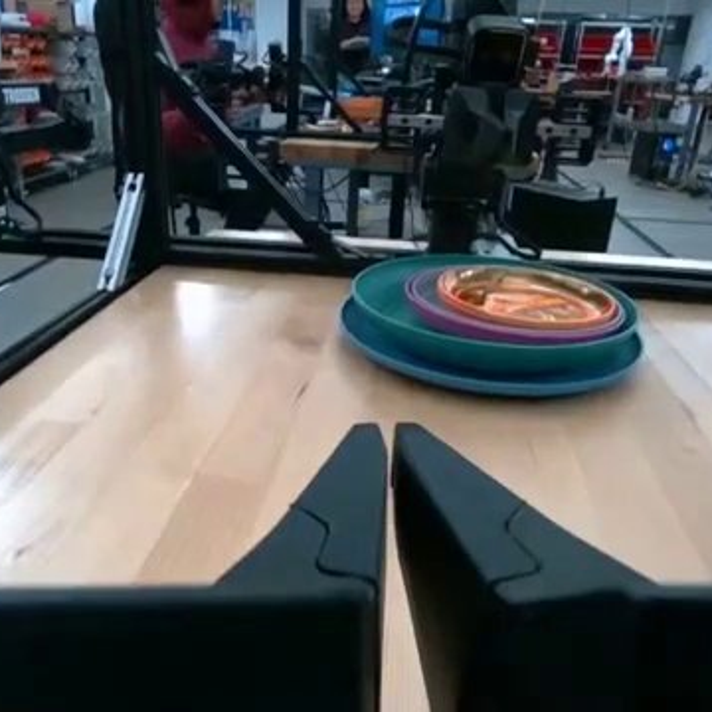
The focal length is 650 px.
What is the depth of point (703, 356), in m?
0.556
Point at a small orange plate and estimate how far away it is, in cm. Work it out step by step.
Position in the image: (527, 297)
Endpoints: (439, 289), (618, 306)
Apparent size = √((618 - 439)² + (306 - 289)²) = 180 px
True size ≈ 15.1 cm
Depth = focal length · true size / apparent size = 650 · 15.1 / 180 = 54.5 cm
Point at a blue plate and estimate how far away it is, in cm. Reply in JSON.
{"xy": [566, 382], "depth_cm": 46.7}
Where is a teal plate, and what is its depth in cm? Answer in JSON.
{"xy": [473, 355], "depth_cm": 47.8}
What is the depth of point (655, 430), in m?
0.442
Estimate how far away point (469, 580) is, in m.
0.064
